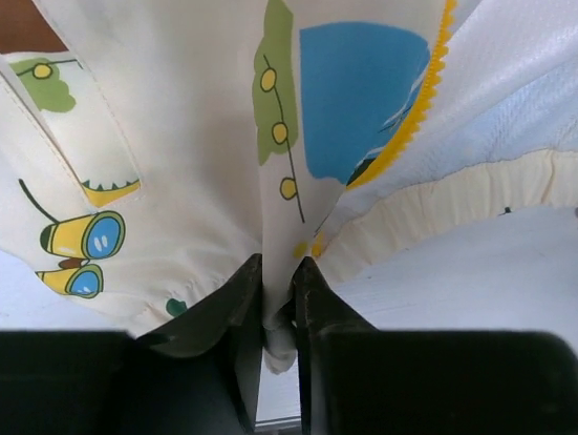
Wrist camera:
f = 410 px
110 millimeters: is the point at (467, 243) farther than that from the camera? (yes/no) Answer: yes
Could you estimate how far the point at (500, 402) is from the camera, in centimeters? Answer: 3.1
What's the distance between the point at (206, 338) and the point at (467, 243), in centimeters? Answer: 14.9
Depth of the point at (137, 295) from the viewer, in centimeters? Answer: 19.3
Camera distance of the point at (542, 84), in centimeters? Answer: 14.3
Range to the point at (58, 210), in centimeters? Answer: 16.7
